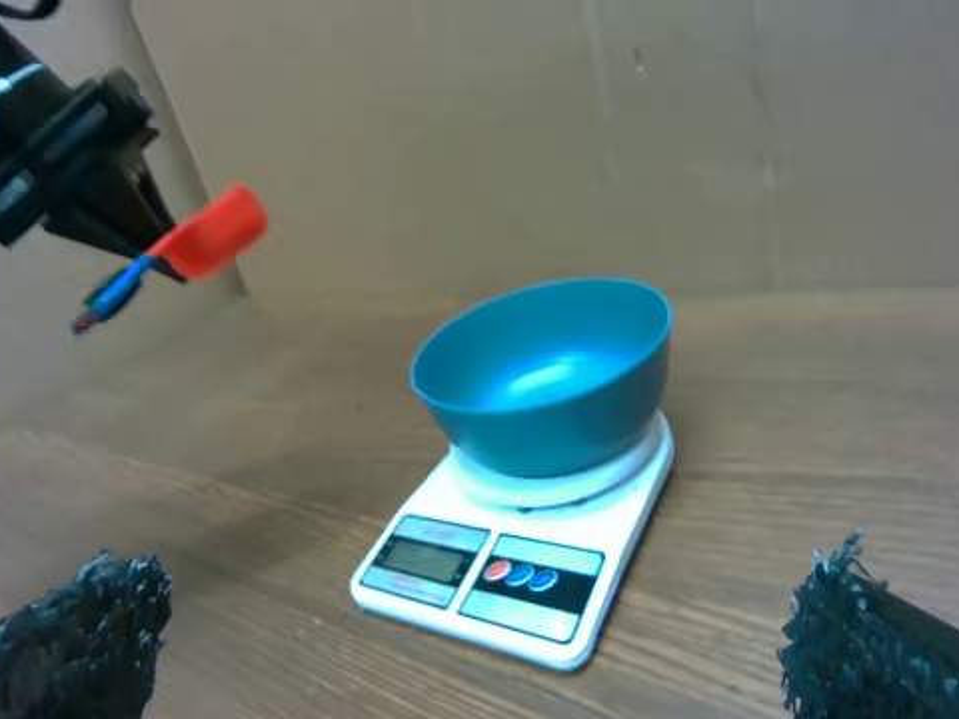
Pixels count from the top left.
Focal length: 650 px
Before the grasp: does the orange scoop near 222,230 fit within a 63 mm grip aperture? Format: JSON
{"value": true}
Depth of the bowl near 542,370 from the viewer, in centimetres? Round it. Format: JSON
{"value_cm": 48}
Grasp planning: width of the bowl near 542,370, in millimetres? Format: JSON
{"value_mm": 156}
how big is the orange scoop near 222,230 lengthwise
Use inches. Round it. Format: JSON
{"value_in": 2}
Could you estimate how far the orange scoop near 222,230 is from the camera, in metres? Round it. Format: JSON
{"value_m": 0.35}
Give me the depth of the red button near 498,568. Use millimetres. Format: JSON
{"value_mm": 359}
